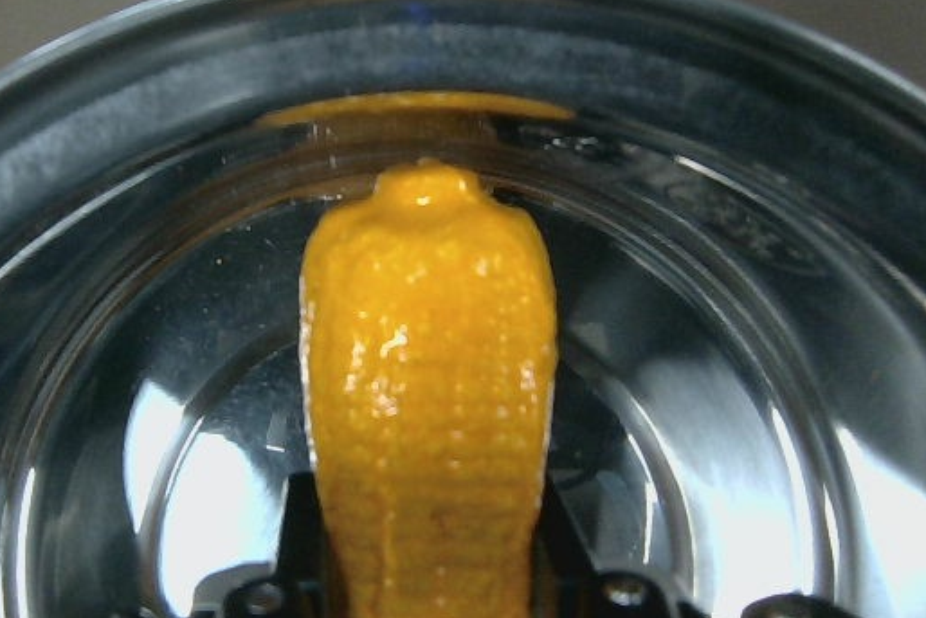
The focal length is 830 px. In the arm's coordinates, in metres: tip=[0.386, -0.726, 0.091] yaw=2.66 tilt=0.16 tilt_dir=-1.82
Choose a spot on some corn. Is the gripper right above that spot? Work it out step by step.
Corn: at (429, 404)
Going straight down, the gripper lands at: (420, 529)
Offset right in the image ≈ 0.001 m
Offset up in the image ≈ 0.029 m
Image right, in the arm's axes = (cos(yaw), sin(yaw)) = (cos(2.66), sin(2.66)) = (-0.886, 0.463)
Image up, in the arm's axes = (-sin(yaw), cos(yaw)) = (-0.463, -0.886)
Move = offset right * image right + offset up * image up = 0.001 * (-0.886, 0.463) + 0.029 * (-0.463, -0.886) = (-0.014, -0.025) m
Target = tip + move = (0.386, -0.726) + (-0.014, -0.025) = (0.372, -0.751) m
Length of the move = sqrt((-0.014)^2 + (-0.025)^2) = 0.029 m
Lined up (within 0.02 m)? 0.029 >= 0.02, so no
